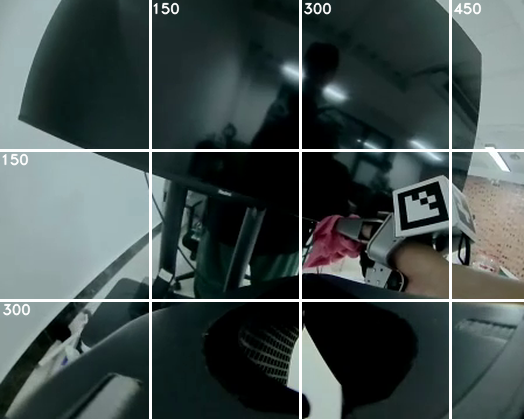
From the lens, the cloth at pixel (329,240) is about 29.0 centimeters away.
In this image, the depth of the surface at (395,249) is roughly 15.6 centimeters.
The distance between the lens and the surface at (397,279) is 15.7 centimeters.
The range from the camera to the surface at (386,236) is 16.7 centimeters.
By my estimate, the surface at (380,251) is 16.7 centimeters from the camera.
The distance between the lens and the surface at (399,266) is 15.3 centimeters.
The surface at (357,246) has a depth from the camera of 25.1 centimeters.
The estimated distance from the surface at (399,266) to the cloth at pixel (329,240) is 14.1 centimeters.
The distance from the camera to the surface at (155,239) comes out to 157.8 centimeters.
